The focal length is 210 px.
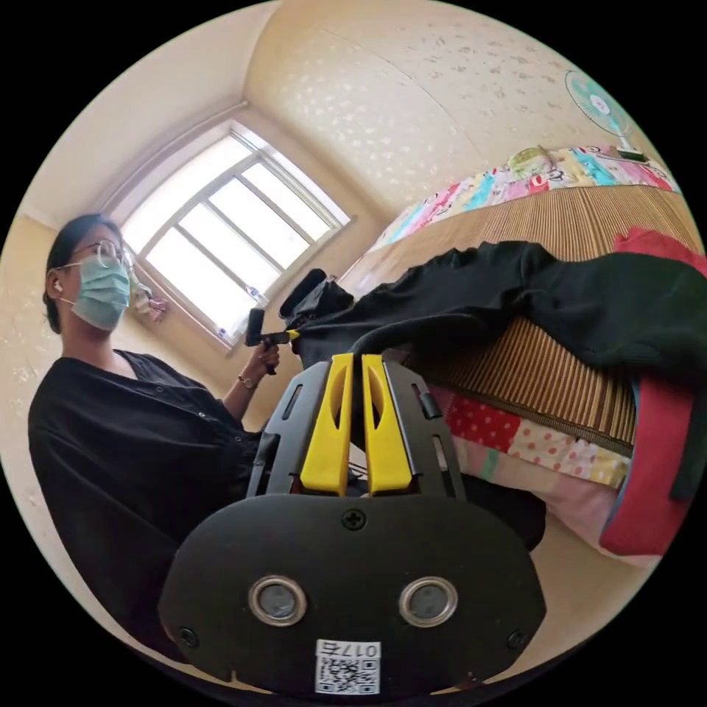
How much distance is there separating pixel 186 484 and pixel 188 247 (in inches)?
101.31

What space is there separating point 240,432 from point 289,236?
7.707ft

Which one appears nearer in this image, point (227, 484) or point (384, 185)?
point (227, 484)

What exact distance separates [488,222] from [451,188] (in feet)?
3.88

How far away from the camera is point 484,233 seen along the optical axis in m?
0.58

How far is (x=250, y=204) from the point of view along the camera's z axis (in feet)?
6.04

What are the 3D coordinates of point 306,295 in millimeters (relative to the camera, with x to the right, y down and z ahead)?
(-268, -374, 1122)

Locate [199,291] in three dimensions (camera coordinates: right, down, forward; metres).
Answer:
(-1.691, -0.767, 1.810)

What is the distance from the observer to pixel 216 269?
1848 mm

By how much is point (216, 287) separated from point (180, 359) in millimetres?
872

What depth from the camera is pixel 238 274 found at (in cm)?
195.5

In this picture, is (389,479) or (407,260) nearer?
(389,479)

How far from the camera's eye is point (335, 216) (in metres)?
2.18

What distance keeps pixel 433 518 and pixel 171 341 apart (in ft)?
8.58

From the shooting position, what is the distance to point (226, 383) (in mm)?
1990

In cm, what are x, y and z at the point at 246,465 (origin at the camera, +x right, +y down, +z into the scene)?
(-23.6, 22.8, 38.3)

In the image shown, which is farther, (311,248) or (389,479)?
(311,248)

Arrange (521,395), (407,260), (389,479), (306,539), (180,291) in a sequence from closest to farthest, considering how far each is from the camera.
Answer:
(306,539), (389,479), (521,395), (407,260), (180,291)

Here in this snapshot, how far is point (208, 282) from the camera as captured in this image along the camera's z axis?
183.5cm

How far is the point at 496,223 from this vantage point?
0.56 metres

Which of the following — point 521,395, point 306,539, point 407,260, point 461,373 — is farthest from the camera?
point 407,260

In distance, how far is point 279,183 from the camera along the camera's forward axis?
6.321 ft

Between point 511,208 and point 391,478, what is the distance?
1.02 meters
